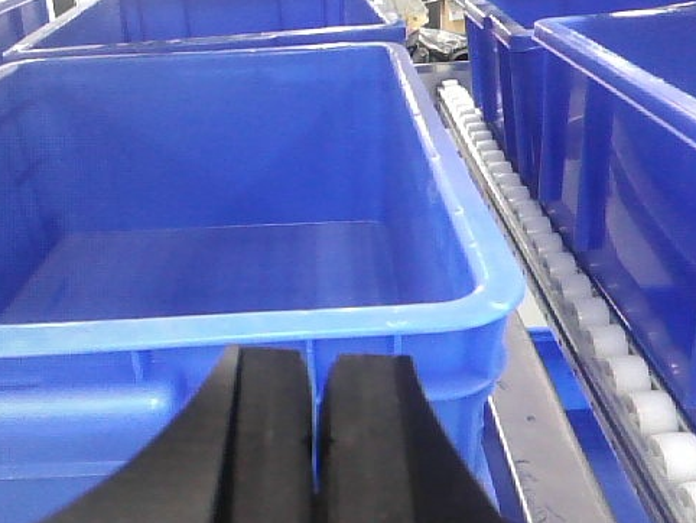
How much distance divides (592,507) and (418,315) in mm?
165

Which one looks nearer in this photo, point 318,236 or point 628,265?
point 628,265

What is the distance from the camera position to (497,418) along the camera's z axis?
37.8 centimetres

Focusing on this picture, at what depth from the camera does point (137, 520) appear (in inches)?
2.84

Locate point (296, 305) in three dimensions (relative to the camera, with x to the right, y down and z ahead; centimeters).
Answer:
(-3.8, 3.2, 52.4)

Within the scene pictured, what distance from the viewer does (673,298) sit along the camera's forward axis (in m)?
0.428

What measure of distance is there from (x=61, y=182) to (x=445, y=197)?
42.0 centimetres

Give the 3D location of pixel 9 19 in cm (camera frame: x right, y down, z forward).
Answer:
(-44.3, -31.7, 90.4)

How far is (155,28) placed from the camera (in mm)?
1022

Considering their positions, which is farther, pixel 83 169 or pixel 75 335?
pixel 83 169

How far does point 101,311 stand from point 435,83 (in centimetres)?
72.9

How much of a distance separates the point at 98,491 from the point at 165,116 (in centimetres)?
54.4

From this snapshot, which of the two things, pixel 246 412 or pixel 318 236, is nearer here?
pixel 246 412

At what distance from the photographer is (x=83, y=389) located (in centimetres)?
20.9

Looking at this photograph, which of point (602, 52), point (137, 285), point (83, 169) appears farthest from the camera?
point (83, 169)

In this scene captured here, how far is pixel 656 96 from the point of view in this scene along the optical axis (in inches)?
15.64

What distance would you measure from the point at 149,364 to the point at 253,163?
41.8 cm

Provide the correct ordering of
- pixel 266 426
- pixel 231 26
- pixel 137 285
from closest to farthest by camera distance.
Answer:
1. pixel 266 426
2. pixel 137 285
3. pixel 231 26

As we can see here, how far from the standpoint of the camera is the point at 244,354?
0.397ft

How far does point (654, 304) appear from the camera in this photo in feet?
1.505

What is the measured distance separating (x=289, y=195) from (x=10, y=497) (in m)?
0.427

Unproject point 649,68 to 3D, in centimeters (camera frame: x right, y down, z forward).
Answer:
(25.7, -16.6, 63.0)

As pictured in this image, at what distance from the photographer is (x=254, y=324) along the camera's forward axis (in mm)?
211
